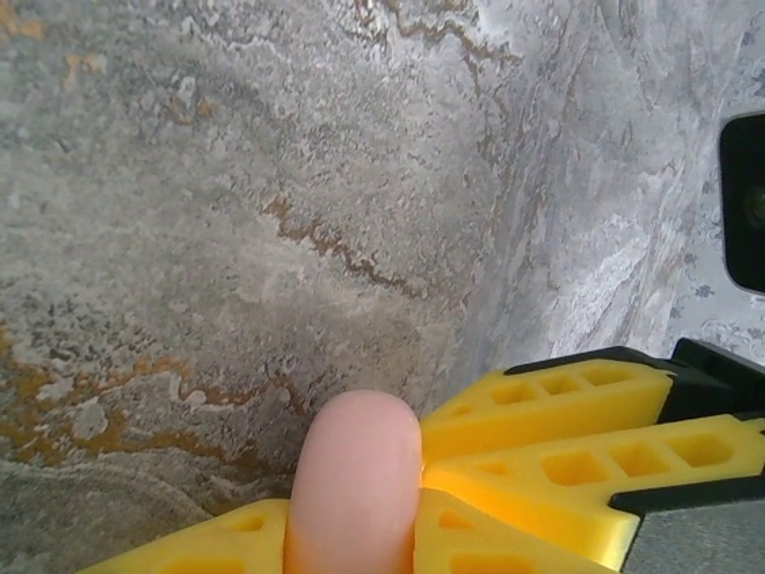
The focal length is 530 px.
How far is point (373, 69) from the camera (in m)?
0.097
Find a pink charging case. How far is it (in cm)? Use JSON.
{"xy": [354, 455], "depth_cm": 8.0}
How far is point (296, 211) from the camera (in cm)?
9.2
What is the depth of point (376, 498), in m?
0.077
